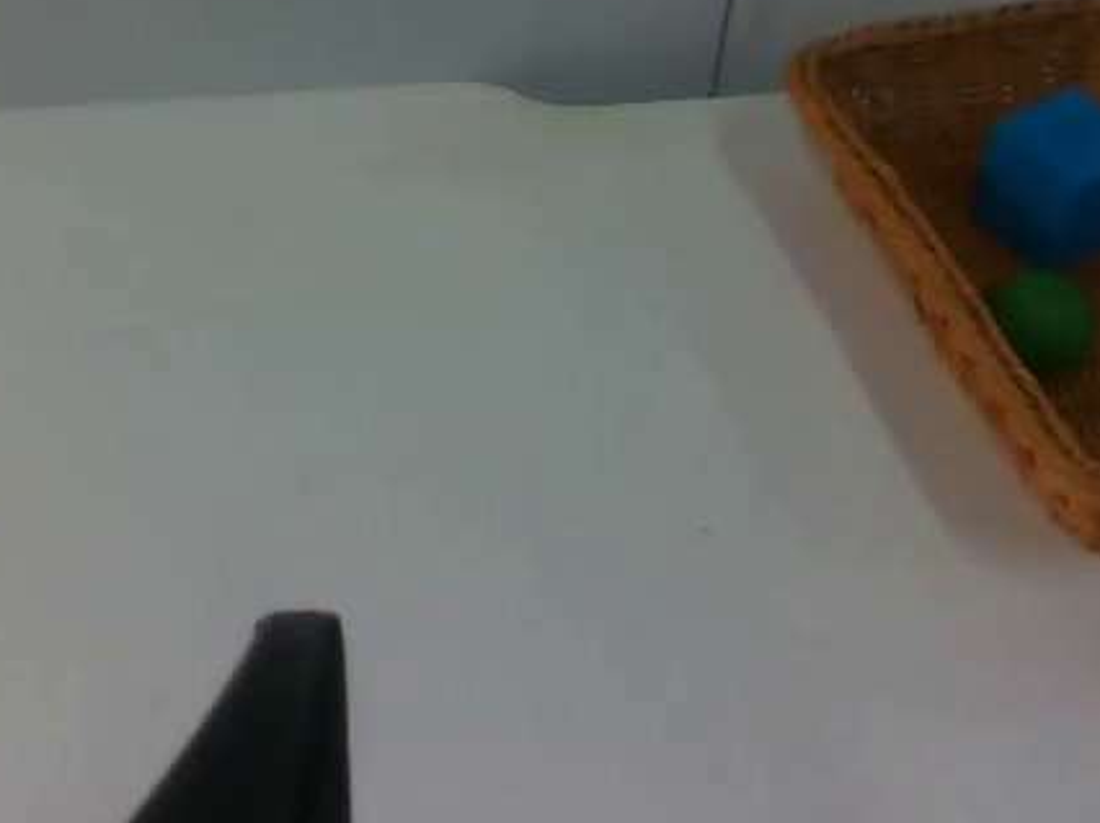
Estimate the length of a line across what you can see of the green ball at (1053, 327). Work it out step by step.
Physical span ≈ 4.4 cm
Endpoints: (1015, 271), (1079, 365)
Span in pixels = √((1079 - 1015)² + (365 - 271)²) = 114 px
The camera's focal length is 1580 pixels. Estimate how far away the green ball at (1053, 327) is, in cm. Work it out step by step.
Distance = focal length · physical span / span in pixels = 1580 · 4.4 / 114 = 61.0 cm
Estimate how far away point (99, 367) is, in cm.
65.2
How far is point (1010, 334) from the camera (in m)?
0.627
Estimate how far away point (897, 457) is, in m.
0.627
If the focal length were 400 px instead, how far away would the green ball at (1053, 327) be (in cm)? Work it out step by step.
Distance = focal length · physical span / span in pixels = 400 · 4.4 / 114 = 15.4 cm
